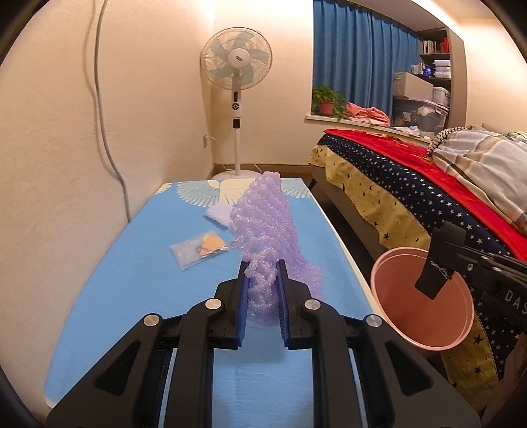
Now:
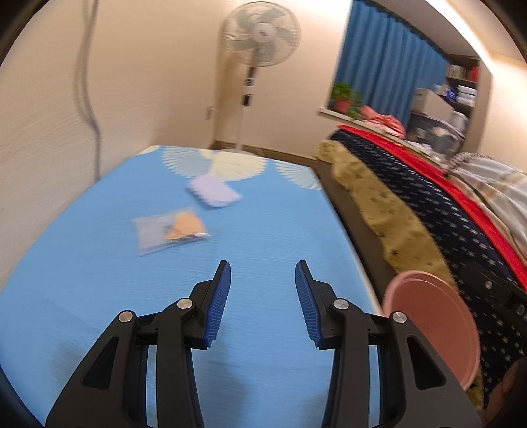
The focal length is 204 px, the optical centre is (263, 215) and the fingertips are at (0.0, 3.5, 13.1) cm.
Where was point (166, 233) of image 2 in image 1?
[198, 252]
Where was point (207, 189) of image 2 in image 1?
[221, 214]
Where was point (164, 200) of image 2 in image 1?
[190, 227]
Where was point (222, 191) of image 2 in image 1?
[233, 213]
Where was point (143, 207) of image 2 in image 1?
[175, 236]
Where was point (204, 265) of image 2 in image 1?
[230, 269]
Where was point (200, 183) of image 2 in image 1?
[215, 210]
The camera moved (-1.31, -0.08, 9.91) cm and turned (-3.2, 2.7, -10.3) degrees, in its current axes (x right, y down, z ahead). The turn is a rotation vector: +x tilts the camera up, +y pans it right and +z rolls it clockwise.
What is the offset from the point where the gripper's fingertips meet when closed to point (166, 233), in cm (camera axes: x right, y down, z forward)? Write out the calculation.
Same point in image 1: (198, 252)
Lens distortion: too large to triangulate
Depth by eye ≈ 24.0 cm
Right of the camera ≈ -12.5 cm
Down from the camera ≈ 2.4 cm
From the fingertips = (right, down, depth) - fingertips = (-12.5, 2.4, 24.0) - (0.0, 3.5, 13.1) = (-12.5, -1.1, 10.9) cm
Between the fingers? no
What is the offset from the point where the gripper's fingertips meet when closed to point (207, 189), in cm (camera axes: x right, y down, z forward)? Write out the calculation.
Same point in image 1: (221, 214)
Lens distortion: small
Without the rotation = (221, 214) rotated by (3.2, -2.7, 10.3) degrees = (213, 194)
Disparity in x = 213 - 207 = 6 px, too small to triangulate
Depth by eye ≈ 33.8 cm
Right of the camera ≈ -9.7 cm
Down from the camera ≈ -4.4 cm
From the fingertips = (right, down, depth) - fingertips = (-9.7, -4.4, 33.8) - (0.0, 3.5, 13.1) = (-9.7, -7.9, 20.7) cm
Between the fingers? no
